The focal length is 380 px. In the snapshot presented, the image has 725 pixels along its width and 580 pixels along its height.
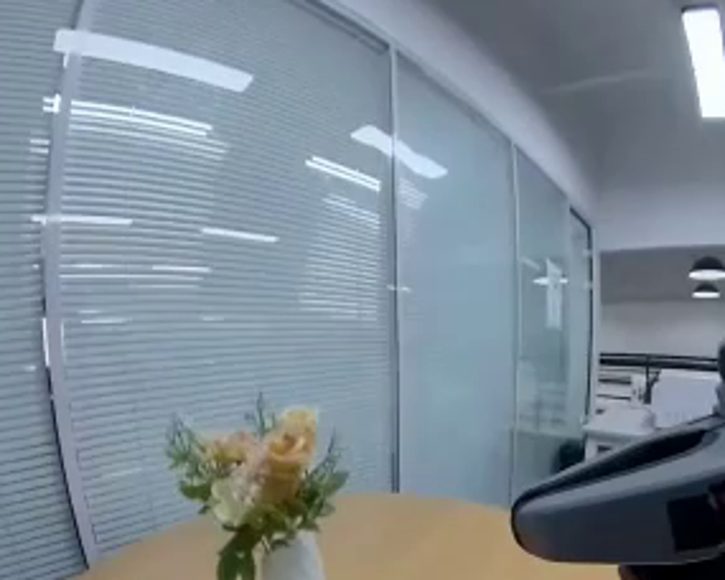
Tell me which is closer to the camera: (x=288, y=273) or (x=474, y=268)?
(x=288, y=273)

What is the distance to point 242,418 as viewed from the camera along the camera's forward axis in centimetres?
99.2

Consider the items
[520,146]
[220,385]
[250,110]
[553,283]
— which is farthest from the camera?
[553,283]

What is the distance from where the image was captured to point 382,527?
0.702m

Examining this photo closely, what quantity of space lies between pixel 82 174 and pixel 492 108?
2111 millimetres

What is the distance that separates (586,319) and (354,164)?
2.901 metres

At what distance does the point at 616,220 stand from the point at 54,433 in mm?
4540

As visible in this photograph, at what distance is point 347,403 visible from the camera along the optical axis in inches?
49.04

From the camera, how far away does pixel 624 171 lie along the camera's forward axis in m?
3.632

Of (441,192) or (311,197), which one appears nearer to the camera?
(311,197)

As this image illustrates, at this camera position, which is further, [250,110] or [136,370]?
[250,110]

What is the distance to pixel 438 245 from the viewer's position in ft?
5.526

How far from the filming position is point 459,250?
179.2 cm

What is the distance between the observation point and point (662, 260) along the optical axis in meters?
3.970

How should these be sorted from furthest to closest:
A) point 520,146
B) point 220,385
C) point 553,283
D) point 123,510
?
point 553,283 > point 520,146 > point 220,385 > point 123,510

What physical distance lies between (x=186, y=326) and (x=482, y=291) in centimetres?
141.7

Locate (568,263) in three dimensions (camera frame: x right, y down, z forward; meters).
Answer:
(1.651, -0.288, 2.985)

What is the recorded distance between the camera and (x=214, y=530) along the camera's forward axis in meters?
0.706

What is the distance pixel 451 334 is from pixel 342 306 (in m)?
0.626

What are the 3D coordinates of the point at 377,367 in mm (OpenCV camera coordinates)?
(54, 273, 1357)

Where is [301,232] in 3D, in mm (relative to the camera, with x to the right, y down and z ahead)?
(-184, -177, 1214)

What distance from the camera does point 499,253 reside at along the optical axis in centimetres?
209.0

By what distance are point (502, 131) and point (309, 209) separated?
60.86 inches
